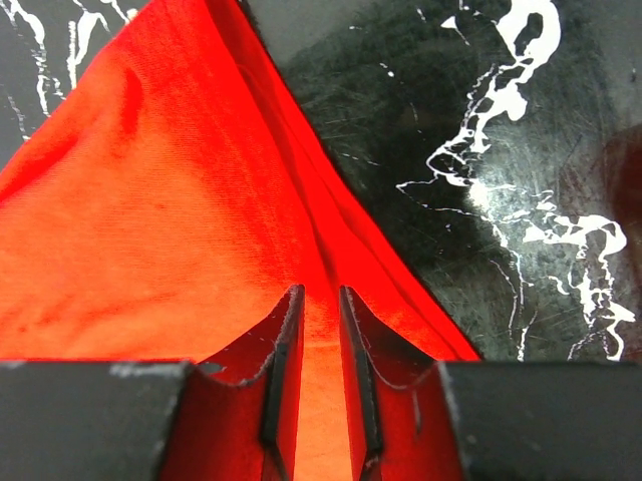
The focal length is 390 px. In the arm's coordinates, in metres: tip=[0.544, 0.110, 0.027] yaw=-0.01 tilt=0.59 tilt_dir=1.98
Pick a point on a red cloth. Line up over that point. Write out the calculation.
Red cloth: at (177, 194)
Spot straight below the gripper: (327, 284)
Gap right in the image ~ -0.062 m
Gap up in the image ~ 0.034 m
Image right, in the arm's axes = (cos(yaw), sin(yaw)) = (cos(-0.01), sin(-0.01)) = (1.000, -0.010)
Image up, in the arm's axes = (-sin(yaw), cos(yaw)) = (0.010, 1.000)
Move = gap right * image right + gap up * image up = -0.062 * (1.000, -0.010) + 0.034 * (0.010, 1.000) = (-0.062, 0.035) m
Goal = tip + move = (0.544, 0.110) + (-0.062, 0.035) = (0.482, 0.145) m
Distance to move = sqrt((-0.062)**2 + 0.035**2) = 0.071 m
Already lined up (within 0.02 m)? 0.071 >= 0.02, so no
